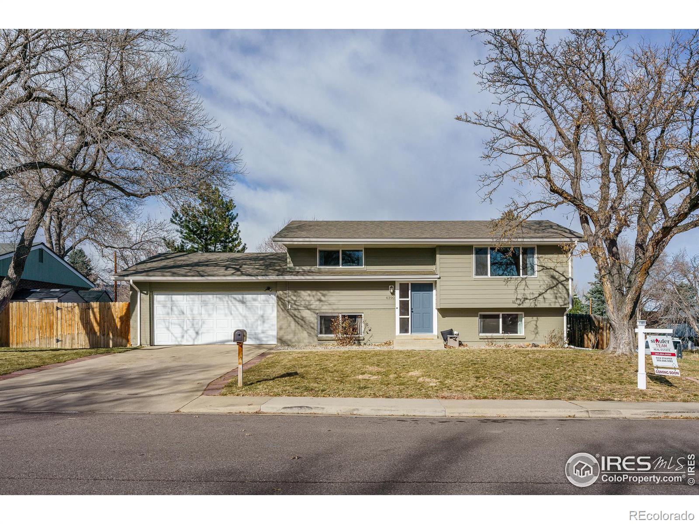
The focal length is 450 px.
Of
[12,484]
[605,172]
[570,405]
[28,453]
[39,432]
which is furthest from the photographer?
[605,172]

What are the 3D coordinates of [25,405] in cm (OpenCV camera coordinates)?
(-643, 286, 900)

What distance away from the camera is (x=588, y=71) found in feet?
50.1

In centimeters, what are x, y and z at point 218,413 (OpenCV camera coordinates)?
(-246, 285, 853)

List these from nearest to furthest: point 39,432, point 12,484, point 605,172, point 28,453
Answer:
point 12,484
point 28,453
point 39,432
point 605,172

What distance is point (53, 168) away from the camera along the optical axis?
1672 centimetres

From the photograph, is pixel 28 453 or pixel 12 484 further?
pixel 28 453

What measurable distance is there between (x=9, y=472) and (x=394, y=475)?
4374 millimetres

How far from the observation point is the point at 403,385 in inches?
423

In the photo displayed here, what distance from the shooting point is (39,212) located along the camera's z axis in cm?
1759

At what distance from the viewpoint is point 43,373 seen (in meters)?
12.8

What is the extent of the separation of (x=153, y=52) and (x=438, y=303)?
48.9 ft

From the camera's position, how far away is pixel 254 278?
18656mm

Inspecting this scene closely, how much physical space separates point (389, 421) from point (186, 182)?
12948mm

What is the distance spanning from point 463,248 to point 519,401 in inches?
405

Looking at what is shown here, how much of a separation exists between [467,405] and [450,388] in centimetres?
142

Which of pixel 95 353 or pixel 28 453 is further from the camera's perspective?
pixel 95 353

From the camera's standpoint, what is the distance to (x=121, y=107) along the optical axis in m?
17.2

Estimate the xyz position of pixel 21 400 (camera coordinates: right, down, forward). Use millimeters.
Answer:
(-6835, 2887, 9445)

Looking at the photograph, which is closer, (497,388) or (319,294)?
(497,388)

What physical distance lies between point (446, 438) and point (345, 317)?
12.4 metres

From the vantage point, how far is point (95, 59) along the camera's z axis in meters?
17.0

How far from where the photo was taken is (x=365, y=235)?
19.1 meters
